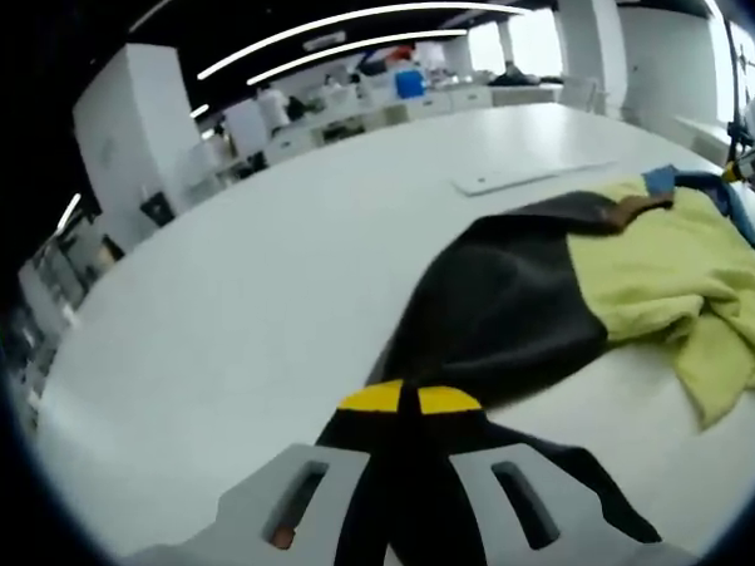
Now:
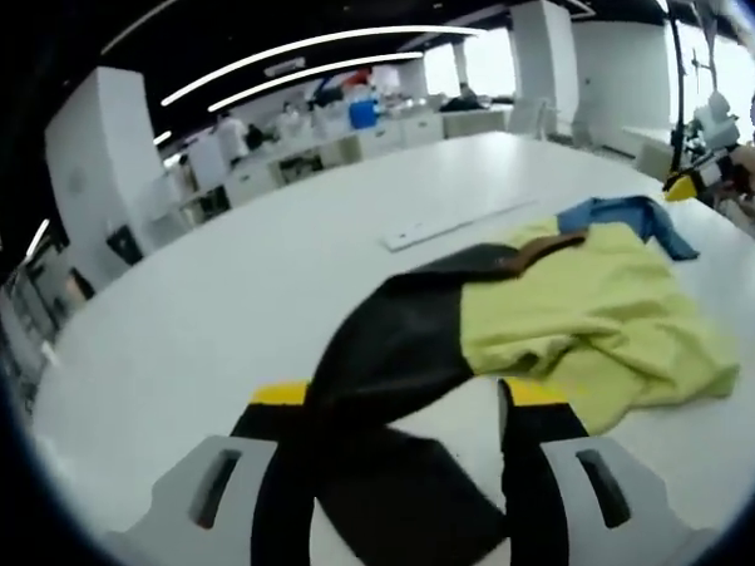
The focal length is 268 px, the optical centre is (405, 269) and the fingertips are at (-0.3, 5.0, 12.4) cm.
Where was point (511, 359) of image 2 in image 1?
[660, 320]
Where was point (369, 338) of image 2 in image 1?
[472, 287]
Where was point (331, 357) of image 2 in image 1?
[418, 308]
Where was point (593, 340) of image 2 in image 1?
[717, 306]
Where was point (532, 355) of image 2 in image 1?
[683, 316]
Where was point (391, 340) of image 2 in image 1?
[505, 290]
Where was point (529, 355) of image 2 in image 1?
[681, 316]
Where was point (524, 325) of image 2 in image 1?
[656, 282]
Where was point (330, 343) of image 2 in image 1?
[415, 292]
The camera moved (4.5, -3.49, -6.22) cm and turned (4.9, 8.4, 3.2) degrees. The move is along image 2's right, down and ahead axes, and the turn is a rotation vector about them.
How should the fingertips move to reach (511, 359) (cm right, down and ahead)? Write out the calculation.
In image 1: (660, 320)
Lens distortion: too large to triangulate
Depth ≈ 17.1 cm
Right of the camera ≈ 7.4 cm
Down from the camera ≈ 6.3 cm
Offset = (right, down, depth) − fingertips = (7.4, 6.3, 17.1) − (-0.3, 5.0, 12.4) = (7.7, 1.3, 4.7) cm
Between the fingers? no
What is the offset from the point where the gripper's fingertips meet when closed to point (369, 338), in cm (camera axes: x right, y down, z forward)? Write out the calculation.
In image 1: (472, 287)
Lens distortion: small
Without the rotation = (472, 287) rotated by (-4.9, -8.4, -3.2) degrees = (433, 307)
Shift in x = 433 − 369 = 64 px
Pixels from centre = 433 − 405 = 28 px
Depth = (focal length × move right − pixels from centre × move ahead) ÷ shift = (268 × 4.5 − 28 × (-6.22)) ÷ 64 = (1206 − (-174.16)) ÷ 64 = 1380.16 ÷ 64 = 21.6 cm
Right of the camera ≈ -3.0 cm
Down from the camera ≈ 5.7 cm
Offset = (right, down, depth) − fingertips = (-3.0, 5.7, 21.6) − (-0.3, 5.0, 12.4) = (-2.7, 0.7, 9.2) cm
Between the fingers? no
